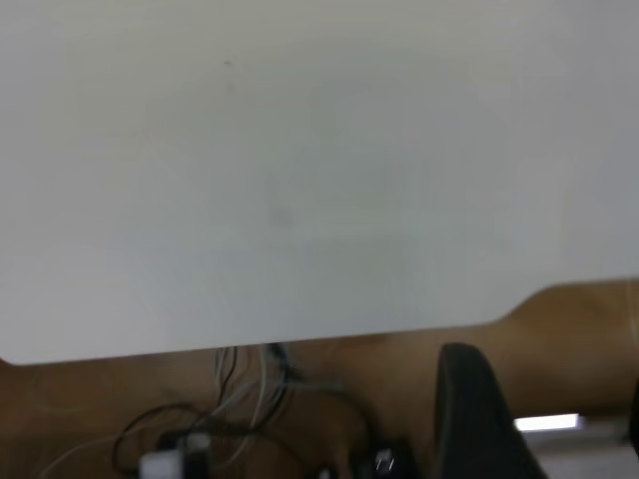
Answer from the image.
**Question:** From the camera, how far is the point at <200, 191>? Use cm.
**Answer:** ~51.6 centimeters

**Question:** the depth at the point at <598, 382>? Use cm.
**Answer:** ~114.1 centimeters

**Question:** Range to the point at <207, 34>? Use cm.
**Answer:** ~53.1 centimeters

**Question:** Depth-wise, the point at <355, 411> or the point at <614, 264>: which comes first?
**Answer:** the point at <614, 264>

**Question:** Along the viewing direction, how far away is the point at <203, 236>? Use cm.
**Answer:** ~51.1 centimeters

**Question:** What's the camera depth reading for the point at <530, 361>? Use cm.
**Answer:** ~115.0 centimeters

